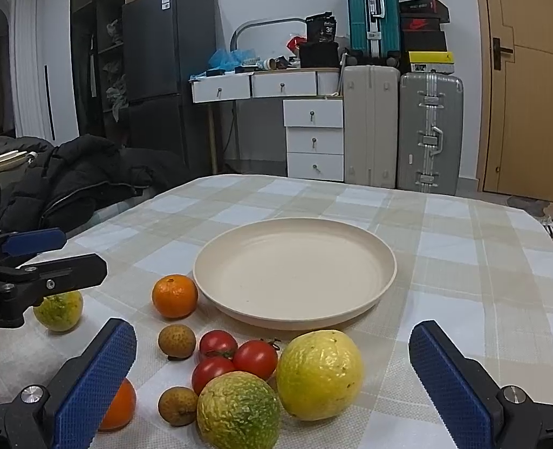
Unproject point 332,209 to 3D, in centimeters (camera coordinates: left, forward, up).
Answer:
(-8.6, 51.0, 2.4)

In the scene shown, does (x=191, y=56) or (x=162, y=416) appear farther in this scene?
(x=191, y=56)

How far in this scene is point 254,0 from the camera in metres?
2.002

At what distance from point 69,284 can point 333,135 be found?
1743 mm

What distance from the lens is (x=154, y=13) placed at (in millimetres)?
1802

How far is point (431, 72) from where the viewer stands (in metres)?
1.498

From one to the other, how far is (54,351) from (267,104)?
86.43 inches

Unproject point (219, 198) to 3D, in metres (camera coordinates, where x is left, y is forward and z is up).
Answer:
(0.100, 0.582, 0.047)

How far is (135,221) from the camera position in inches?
19.44

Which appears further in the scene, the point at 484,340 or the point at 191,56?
the point at 191,56

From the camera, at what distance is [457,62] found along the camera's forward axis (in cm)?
168.7

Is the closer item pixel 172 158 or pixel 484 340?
pixel 484 340

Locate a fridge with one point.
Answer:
[169, 43]

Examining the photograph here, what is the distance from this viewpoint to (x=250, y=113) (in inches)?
90.24

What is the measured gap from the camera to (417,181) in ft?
5.393

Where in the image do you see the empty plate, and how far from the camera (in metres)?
(294,272), 0.337 metres

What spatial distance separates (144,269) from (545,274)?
1.560 ft

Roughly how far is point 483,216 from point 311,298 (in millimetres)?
350

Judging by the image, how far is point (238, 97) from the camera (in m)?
1.861
